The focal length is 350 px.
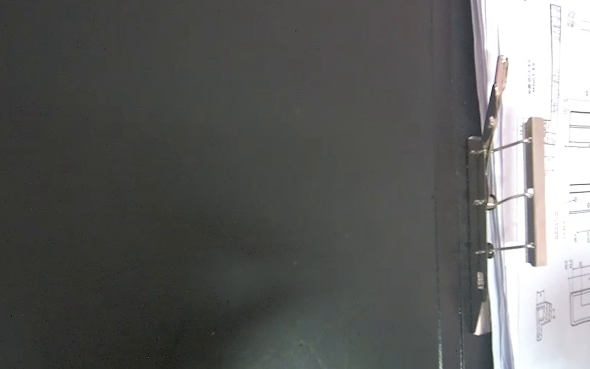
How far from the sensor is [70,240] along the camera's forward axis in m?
0.11

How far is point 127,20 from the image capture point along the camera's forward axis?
0.398ft

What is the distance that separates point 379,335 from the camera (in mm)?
148

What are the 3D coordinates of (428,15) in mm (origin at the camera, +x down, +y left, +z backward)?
(-73, -63, -172)

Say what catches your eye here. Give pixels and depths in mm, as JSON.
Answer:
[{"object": "metal clip", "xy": [533, 192], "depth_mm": 166}]

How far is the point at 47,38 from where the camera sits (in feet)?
0.37

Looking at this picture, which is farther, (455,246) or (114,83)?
(455,246)

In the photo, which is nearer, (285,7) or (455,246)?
(285,7)

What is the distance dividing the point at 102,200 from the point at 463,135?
16.2 centimetres

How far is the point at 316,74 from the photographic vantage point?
0.15m

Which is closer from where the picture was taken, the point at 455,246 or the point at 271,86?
the point at 271,86

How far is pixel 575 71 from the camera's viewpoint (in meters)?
0.22

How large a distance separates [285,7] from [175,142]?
6.5 centimetres

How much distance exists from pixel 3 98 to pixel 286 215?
0.09 m

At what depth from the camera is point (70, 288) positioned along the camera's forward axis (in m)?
0.11

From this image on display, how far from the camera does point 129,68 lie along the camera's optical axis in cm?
12.0

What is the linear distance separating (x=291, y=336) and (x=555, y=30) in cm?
22.2

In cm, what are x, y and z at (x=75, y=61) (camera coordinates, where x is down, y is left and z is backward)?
(-3.4, 6.7, -11.4)
